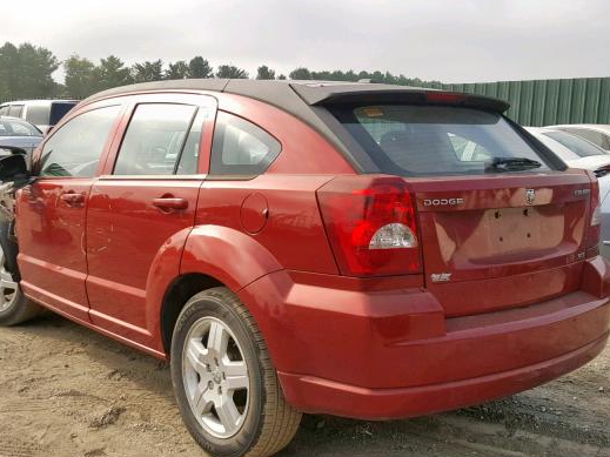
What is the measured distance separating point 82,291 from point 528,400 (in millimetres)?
2637

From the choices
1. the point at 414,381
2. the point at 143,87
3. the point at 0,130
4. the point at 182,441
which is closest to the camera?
the point at 414,381

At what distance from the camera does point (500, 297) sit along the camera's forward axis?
9.00 ft

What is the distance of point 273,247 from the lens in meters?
2.68

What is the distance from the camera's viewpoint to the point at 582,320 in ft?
9.78

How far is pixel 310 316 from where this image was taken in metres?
2.53

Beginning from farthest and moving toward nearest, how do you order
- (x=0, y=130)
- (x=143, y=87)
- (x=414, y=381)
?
1. (x=0, y=130)
2. (x=143, y=87)
3. (x=414, y=381)

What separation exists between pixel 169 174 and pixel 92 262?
844mm

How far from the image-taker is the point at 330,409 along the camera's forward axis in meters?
2.56

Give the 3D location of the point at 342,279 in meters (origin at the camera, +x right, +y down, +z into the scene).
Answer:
(0.14, 0.19, 2.49)

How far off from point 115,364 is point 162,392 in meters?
0.61

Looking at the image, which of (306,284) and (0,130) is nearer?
(306,284)

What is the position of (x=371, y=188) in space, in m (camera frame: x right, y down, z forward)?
(0.24, -0.15, 2.45)

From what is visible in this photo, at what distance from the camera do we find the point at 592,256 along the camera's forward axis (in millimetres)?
3255

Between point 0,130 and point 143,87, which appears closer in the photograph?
point 143,87

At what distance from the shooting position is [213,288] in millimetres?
2991

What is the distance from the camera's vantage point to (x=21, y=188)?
4.53m

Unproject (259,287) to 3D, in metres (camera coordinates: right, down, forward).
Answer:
(-0.18, 0.24, 2.68)

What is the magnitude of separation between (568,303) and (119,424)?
2.28m

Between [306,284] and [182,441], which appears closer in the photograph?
[306,284]

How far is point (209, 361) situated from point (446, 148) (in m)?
1.42

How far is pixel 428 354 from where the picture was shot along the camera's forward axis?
96.9 inches

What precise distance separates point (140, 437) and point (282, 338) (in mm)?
1153
